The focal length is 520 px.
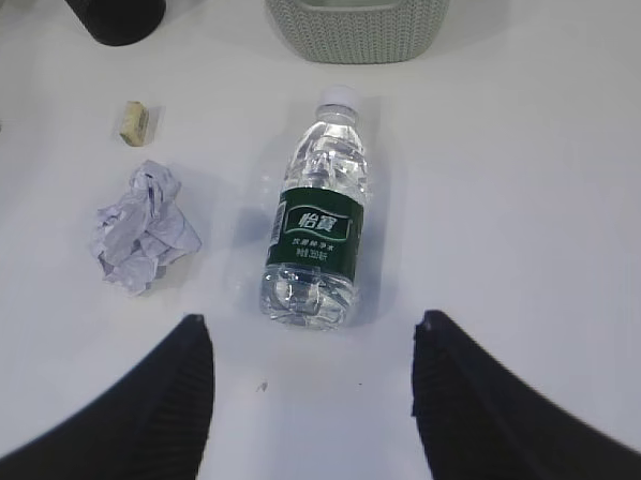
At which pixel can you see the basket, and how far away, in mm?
(361, 25), 383 mm

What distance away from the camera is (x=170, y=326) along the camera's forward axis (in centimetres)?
38.8

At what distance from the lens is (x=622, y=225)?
0.36 metres

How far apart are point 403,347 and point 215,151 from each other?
8.61 inches

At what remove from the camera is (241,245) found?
402 mm

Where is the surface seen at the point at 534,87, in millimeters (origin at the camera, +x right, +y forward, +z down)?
(167, 412, -120)

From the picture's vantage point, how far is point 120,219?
1.158ft

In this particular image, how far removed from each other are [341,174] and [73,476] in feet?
0.99

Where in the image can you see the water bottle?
(321,231)

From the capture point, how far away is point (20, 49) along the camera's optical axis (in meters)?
0.51

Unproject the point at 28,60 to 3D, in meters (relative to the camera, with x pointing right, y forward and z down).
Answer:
(-0.284, 0.505, -0.175)

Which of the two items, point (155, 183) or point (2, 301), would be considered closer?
point (155, 183)

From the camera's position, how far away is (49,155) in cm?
46.0

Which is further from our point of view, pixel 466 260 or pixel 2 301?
pixel 2 301

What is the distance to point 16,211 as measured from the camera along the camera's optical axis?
444 mm

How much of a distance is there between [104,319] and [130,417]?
34.8cm

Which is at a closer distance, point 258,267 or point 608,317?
point 608,317

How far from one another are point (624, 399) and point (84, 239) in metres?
0.40

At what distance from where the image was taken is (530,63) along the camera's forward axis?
42.0 cm
